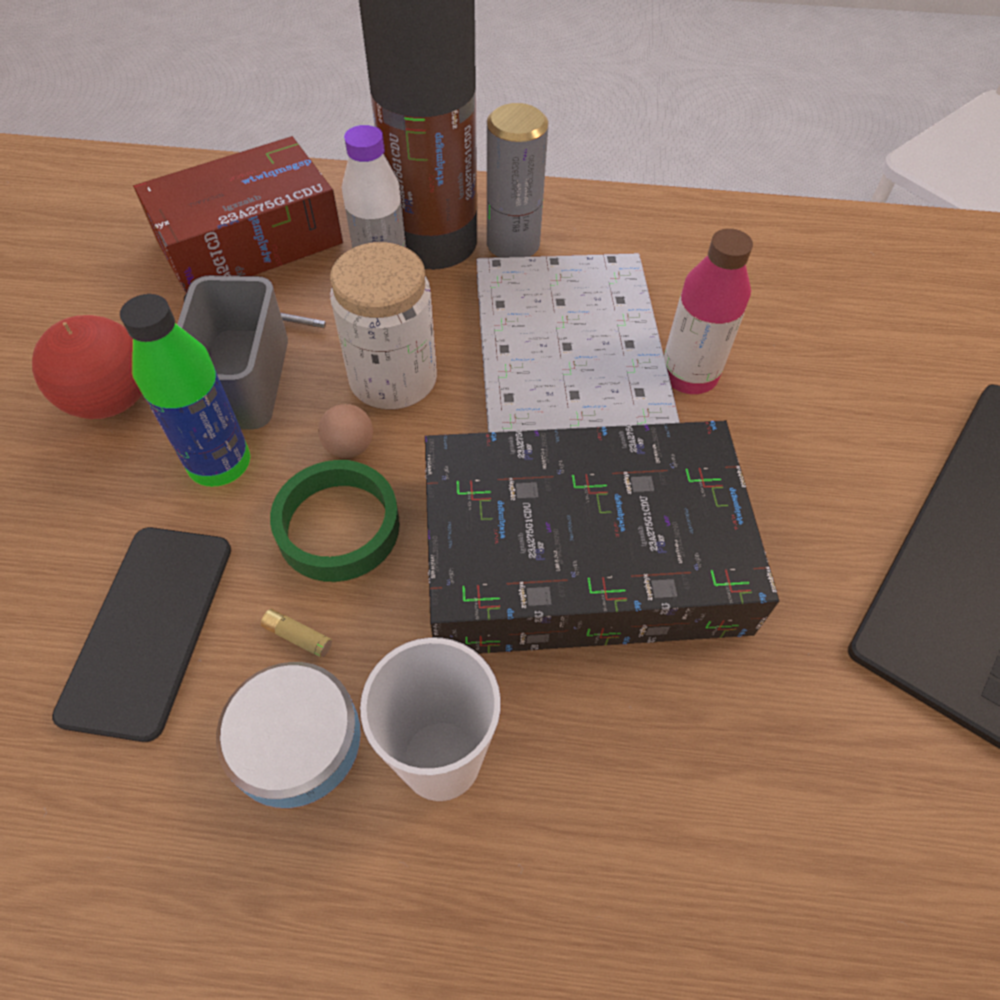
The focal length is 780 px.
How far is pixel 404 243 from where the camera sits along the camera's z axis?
70.8 centimetres

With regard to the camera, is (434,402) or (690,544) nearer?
(690,544)

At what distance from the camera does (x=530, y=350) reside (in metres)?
0.68

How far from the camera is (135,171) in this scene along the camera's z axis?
0.83 meters

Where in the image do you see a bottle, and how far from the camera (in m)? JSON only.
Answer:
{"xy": [370, 190], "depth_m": 0.641}

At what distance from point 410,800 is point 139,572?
257 mm

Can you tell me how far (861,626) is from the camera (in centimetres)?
55.1

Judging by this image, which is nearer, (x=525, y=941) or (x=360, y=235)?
(x=525, y=941)

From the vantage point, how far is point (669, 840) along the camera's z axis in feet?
1.58

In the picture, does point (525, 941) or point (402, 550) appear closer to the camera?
point (525, 941)

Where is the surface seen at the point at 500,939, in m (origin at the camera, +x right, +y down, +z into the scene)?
(0.000, 0.254, 0.453)

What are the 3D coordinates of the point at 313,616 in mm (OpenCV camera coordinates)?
(-133, 83, 560)

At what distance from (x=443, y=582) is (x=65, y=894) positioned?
0.942 ft

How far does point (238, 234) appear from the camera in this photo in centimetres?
70.6

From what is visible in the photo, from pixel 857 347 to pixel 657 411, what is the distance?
0.711 ft

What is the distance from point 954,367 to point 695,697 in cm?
40.7

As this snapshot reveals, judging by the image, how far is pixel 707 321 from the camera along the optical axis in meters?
0.61

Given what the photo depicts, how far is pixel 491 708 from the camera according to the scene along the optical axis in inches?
16.75
